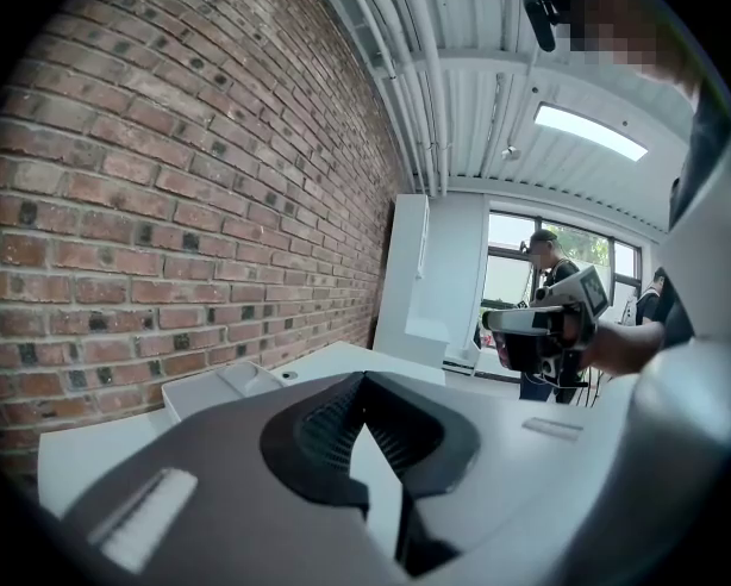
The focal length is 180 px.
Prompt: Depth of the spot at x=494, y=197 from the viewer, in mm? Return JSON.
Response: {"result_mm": 2192}

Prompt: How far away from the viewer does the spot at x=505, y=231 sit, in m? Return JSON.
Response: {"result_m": 2.371}

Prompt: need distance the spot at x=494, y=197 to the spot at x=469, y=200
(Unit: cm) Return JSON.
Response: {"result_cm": 42.2}

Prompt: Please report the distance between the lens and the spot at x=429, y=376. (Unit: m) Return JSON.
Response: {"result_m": 0.768}

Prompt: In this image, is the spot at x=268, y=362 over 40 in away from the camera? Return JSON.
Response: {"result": false}

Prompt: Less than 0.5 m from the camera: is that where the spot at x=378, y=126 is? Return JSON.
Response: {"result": false}

